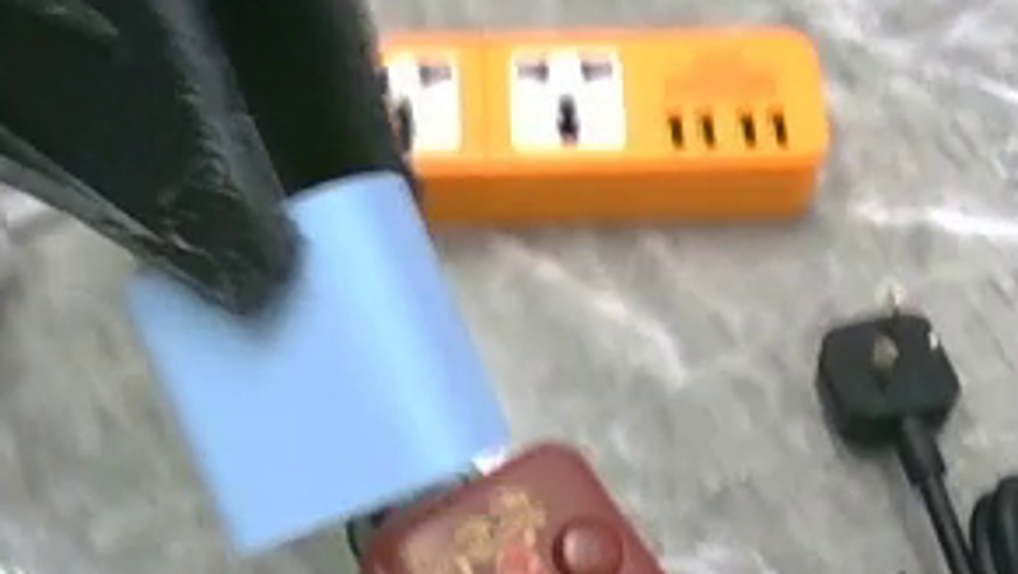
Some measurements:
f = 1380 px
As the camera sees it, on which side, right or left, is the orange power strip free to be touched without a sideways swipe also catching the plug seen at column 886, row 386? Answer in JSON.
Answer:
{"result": "left"}
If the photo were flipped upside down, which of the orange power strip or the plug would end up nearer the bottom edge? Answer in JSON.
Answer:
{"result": "the orange power strip"}
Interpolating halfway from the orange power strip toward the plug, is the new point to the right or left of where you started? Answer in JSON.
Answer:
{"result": "right"}
